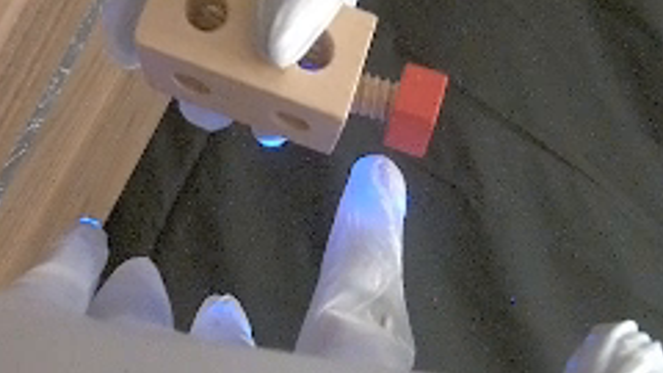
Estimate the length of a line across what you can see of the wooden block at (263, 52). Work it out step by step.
True span: about 6.7 cm
Edges: (147, 8), (356, 88)
Span in pixels = sqrt((356 - 147)^2 + (88 - 8)^2) = 224 px
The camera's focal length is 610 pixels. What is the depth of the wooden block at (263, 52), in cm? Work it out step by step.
Depth = focal length * true span / span in pixels = 610 * 6.7 / 224 = 18.2 cm
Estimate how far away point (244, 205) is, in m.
0.647
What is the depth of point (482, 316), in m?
0.673
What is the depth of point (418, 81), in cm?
20.3
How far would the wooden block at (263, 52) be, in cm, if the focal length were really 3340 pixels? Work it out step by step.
Depth = focal length * true span / span in pixels = 3340 * 6.7 / 224 = 99.9 cm
